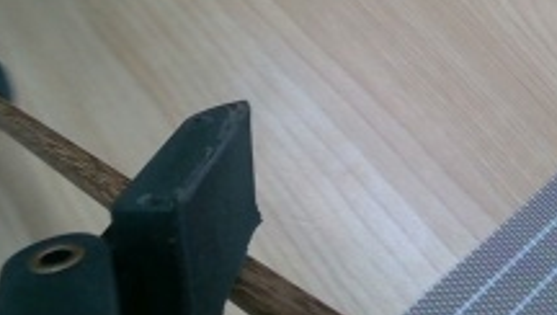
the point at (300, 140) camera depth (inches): 9.3
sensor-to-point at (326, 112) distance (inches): 9.4
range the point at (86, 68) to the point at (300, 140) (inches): 4.2
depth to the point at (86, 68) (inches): 10.6
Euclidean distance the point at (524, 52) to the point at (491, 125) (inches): 1.7
